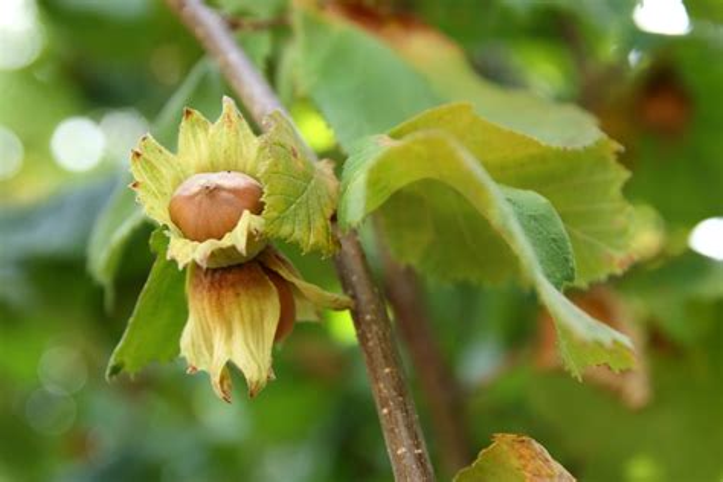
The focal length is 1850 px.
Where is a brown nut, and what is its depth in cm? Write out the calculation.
Location: (214, 203)
Edge pixels: (171, 218), (260, 186)
Apparent span = √((260 − 171)² + (218 − 186)²) = 95 px
Physical span ≈ 1.5 cm
Depth = focal length × physical span ÷ apparent span = 1850 × 1.5 ÷ 95 = 29.2 cm
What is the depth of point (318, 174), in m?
0.314
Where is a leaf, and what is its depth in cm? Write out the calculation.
Location: (494, 118)
Edge pixels: (296, 26), (632, 224)
Apparent span = √((632 − 296)² + (224 − 26)²) = 390 px
Physical span ≈ 8.2 cm
Depth = focal length × physical span ÷ apparent span = 1850 × 8.2 ÷ 390 = 38.9 cm
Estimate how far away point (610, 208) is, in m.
0.347
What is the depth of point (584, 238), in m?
0.348
